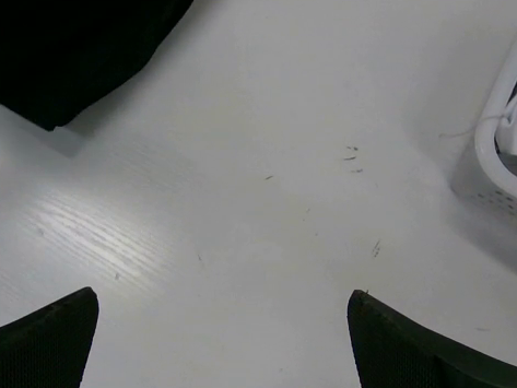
<question>Is the black fabric seen at (47, 49) on the gripper's right or left side?
1. right
2. left</question>
<answer>2. left</answer>
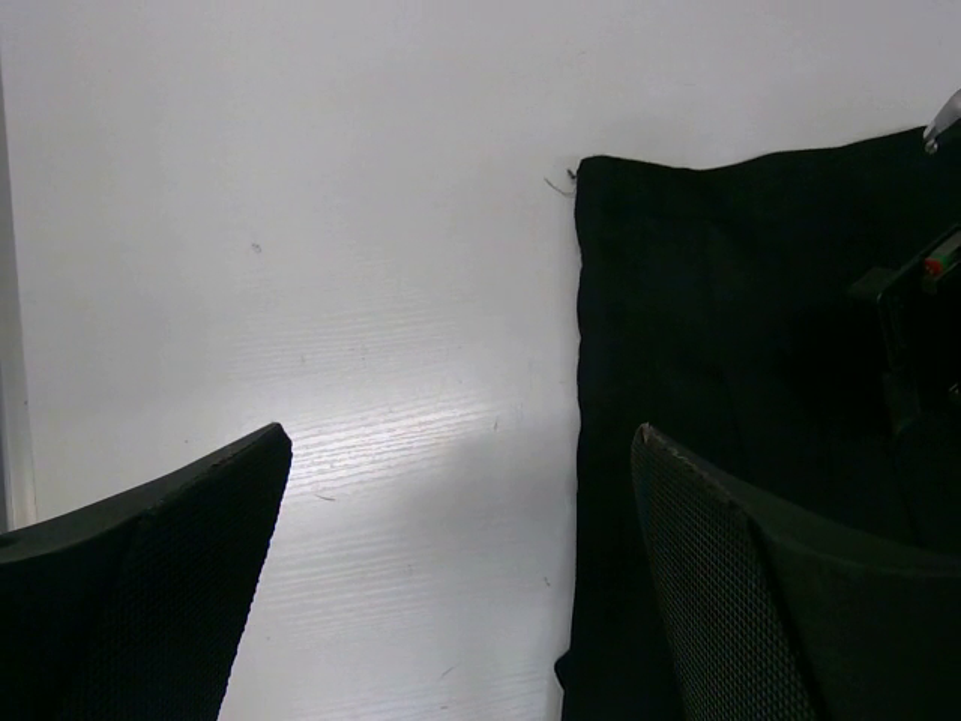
<question>Is the black fabric seen at (718, 271) on the gripper's right or left side?
1. left
2. right</question>
<answer>2. right</answer>
